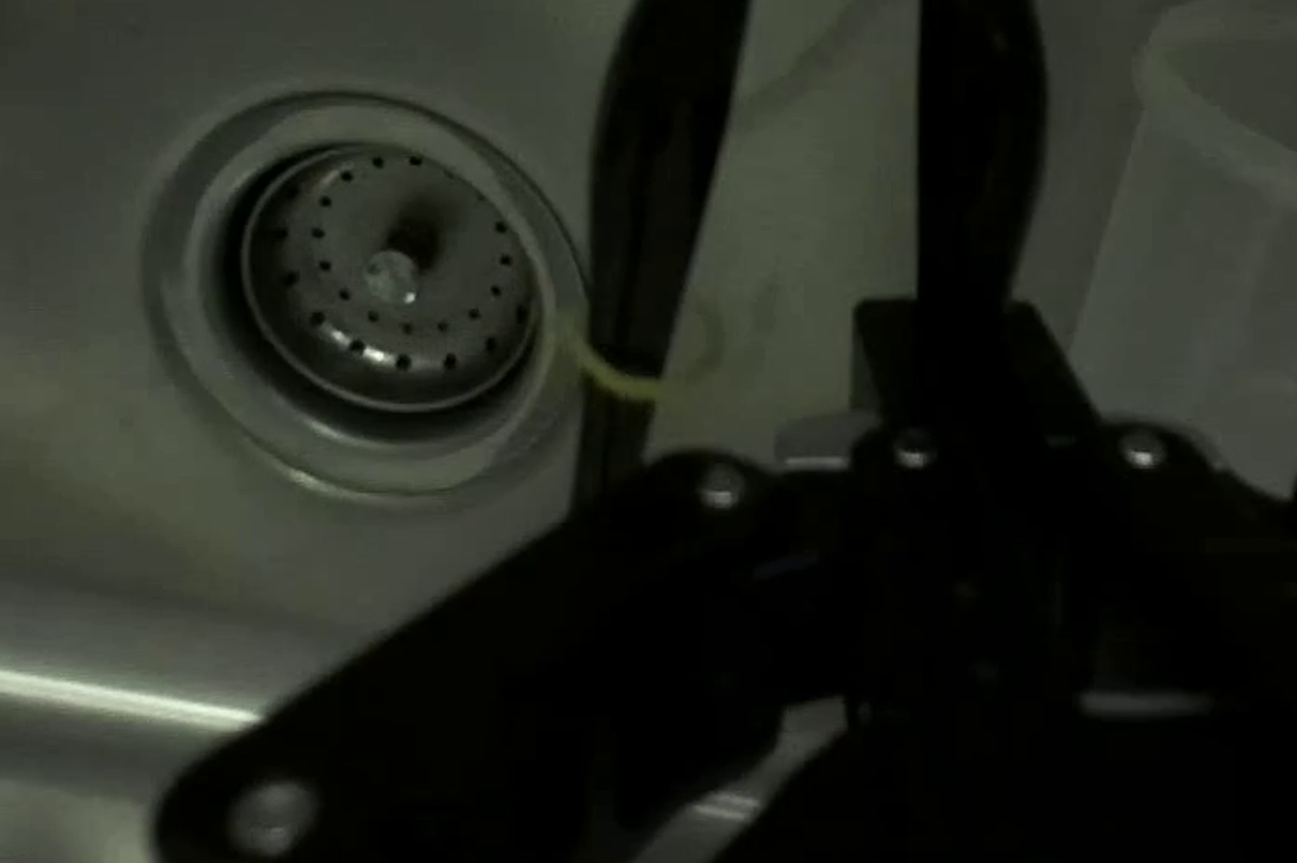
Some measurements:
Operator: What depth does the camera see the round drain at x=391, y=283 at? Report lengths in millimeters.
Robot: 344 millimeters
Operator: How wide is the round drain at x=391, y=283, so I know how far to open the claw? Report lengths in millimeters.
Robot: 75 millimeters
